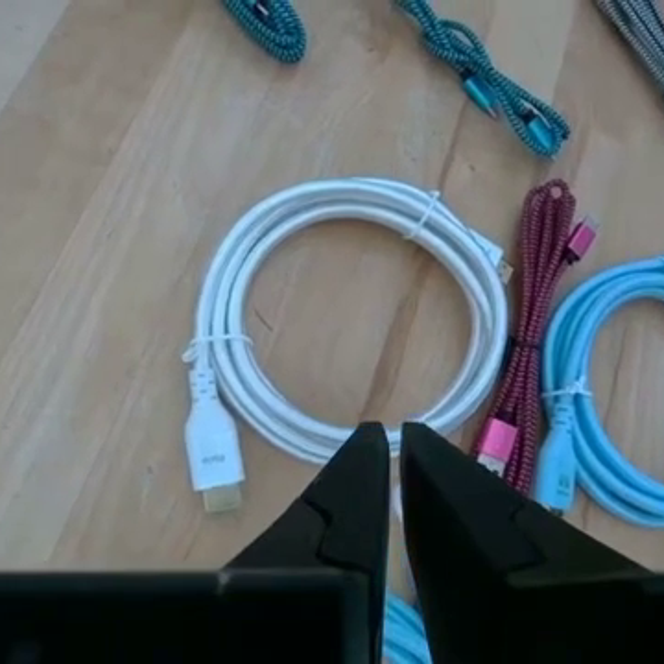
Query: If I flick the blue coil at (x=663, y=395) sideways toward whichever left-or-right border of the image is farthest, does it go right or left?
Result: left
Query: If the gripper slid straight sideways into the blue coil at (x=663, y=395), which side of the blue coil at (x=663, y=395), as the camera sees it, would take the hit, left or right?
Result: left
